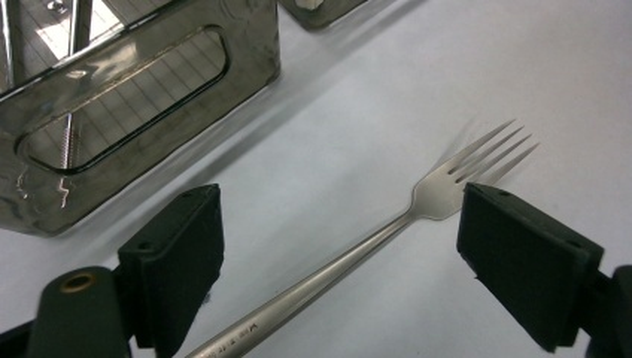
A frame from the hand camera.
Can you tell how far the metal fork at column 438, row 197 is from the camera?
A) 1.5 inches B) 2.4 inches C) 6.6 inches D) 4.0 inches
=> C
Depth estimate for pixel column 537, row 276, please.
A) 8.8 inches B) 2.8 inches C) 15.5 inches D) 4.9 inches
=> B
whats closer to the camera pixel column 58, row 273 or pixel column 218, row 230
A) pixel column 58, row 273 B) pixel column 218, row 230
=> B
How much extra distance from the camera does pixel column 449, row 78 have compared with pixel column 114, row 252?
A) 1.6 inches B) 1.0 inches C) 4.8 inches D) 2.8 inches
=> A
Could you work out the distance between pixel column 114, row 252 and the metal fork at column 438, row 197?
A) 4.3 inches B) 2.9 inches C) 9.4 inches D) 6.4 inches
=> D
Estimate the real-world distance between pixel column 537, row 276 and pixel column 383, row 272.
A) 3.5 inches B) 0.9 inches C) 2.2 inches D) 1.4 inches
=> A
